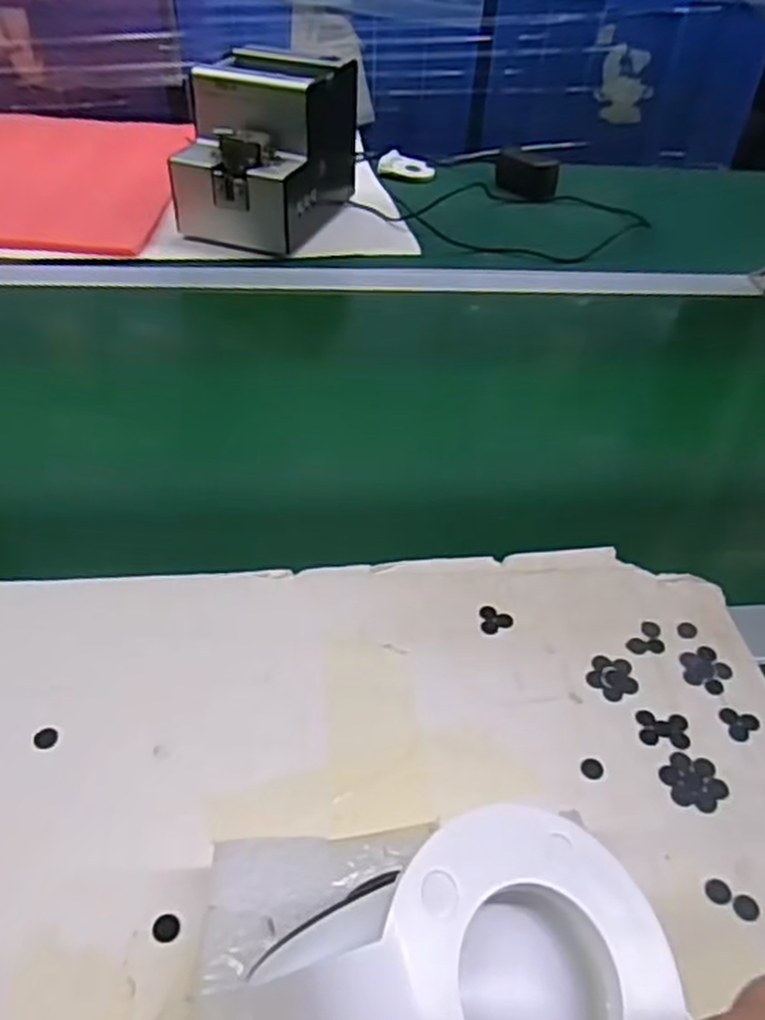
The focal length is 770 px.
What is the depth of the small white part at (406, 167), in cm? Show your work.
Opposite edges: (378, 161), (435, 172)
Physical size ≈ 7.3 cm
Size in pixels = sqrt((435 - 378)^2 + (172 - 161)^2) = 58 px
Distance from the camera = focal length * physical size / size in pixels = 770 * 7.3 / 58 = 96.9 cm
